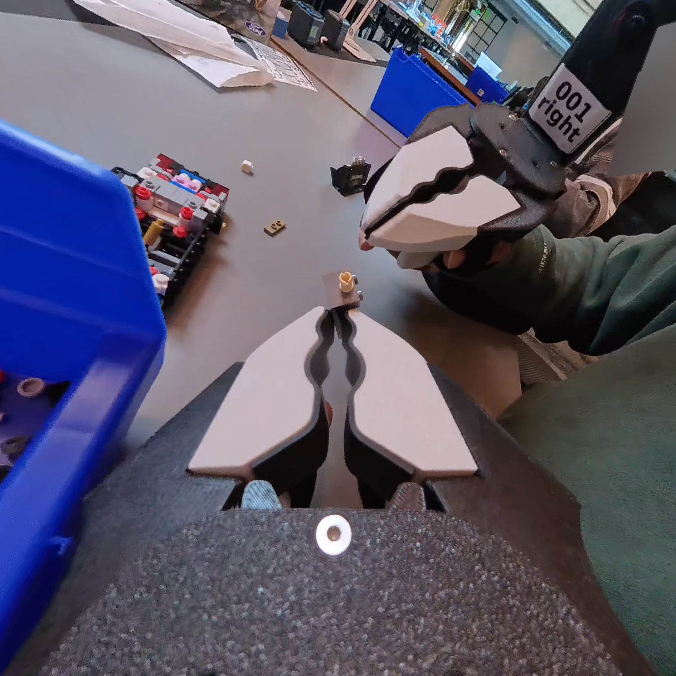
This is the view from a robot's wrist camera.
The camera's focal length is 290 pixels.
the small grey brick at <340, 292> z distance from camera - 0.123 m
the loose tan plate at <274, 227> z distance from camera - 0.244 m
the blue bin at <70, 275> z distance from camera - 0.085 m
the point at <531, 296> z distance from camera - 0.316 m
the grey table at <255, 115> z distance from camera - 0.344 m
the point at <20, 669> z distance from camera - 0.039 m
